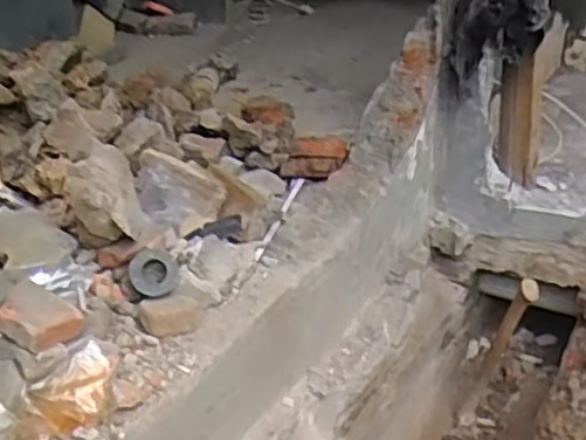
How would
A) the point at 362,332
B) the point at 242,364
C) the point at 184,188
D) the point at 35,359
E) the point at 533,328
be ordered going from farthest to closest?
the point at 533,328 > the point at 362,332 > the point at 184,188 > the point at 242,364 > the point at 35,359

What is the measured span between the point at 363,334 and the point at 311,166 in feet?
1.427

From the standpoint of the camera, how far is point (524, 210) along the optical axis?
2.096 metres

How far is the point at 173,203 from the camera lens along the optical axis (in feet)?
4.861

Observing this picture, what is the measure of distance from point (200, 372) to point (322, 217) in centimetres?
55.0

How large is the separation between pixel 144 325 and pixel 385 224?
0.767 metres

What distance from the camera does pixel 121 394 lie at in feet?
3.598

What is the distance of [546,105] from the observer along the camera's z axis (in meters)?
2.504

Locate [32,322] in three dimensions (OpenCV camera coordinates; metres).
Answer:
(-0.392, 0.154, 1.095)

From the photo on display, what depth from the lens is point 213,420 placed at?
1.281 meters

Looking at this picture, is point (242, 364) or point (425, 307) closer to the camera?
point (242, 364)

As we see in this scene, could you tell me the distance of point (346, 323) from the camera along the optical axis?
67.40 inches

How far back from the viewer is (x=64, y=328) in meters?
1.096

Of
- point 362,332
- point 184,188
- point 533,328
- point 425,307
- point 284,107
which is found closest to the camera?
point 184,188

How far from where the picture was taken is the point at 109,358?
3.595 ft

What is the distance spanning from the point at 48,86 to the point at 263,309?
25.78 inches

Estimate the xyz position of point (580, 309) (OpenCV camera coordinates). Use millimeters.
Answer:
(806, 251, 2126)

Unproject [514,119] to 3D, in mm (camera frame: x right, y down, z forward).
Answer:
(607, -275, 2074)

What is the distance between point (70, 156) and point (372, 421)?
916 mm

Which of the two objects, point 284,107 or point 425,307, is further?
point 284,107

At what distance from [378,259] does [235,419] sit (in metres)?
0.634

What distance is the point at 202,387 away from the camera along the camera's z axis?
123.3 cm

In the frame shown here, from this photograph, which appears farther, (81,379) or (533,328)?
(533,328)
